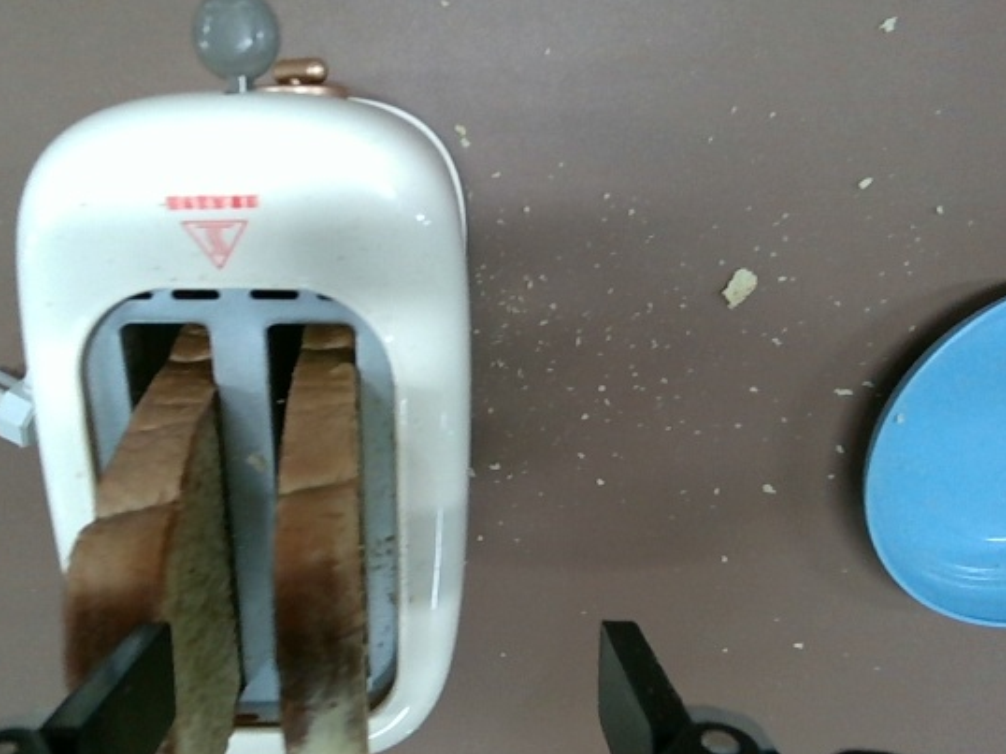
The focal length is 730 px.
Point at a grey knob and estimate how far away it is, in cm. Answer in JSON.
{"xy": [234, 29], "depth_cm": 19.4}
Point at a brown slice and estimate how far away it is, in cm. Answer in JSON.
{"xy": [318, 524], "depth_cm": 15.2}
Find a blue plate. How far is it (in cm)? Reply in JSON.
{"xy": [945, 472], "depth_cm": 38.8}
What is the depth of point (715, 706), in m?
0.44
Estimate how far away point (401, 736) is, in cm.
24.8
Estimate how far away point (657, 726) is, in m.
0.11
